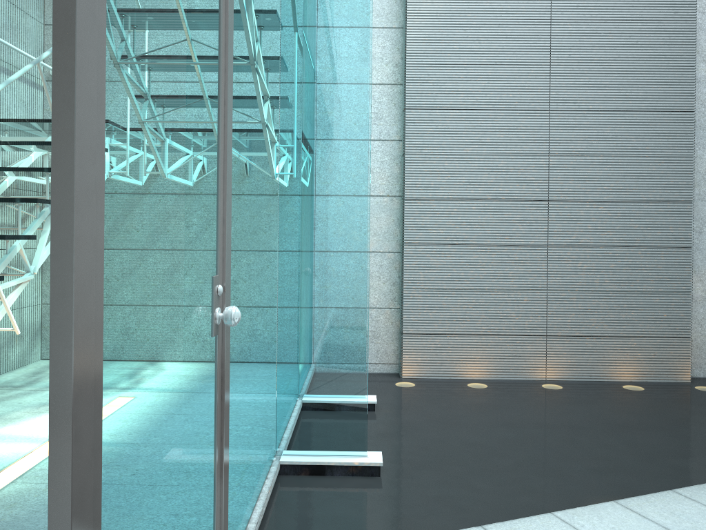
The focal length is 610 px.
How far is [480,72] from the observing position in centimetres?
422

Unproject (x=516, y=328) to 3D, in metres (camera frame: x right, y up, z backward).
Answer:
(1.12, -0.59, -4.21)

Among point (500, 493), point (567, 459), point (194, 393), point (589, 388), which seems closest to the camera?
point (194, 393)

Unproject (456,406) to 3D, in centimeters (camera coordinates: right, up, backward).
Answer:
(59, -94, -352)

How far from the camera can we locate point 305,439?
2523mm

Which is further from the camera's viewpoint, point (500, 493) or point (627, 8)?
point (627, 8)

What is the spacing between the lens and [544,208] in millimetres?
4206

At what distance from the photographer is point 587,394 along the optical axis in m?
3.85

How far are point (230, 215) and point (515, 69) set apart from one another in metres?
3.20

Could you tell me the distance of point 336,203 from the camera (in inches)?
99.0

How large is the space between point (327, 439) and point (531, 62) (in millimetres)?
2980

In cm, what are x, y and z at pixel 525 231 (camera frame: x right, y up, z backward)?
(119, 8, -422)

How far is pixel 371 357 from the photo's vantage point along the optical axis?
441 cm

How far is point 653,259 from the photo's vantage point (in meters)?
4.21

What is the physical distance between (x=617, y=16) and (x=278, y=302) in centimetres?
325

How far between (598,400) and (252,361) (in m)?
2.58

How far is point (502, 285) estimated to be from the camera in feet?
13.8

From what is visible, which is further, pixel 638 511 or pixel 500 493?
pixel 500 493

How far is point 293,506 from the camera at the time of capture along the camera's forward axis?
218 centimetres

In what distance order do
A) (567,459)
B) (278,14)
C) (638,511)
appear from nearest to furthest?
(638,511) < (278,14) < (567,459)

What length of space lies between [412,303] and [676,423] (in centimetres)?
172

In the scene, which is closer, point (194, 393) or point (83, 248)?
point (83, 248)

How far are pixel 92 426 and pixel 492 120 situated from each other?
3.84 m
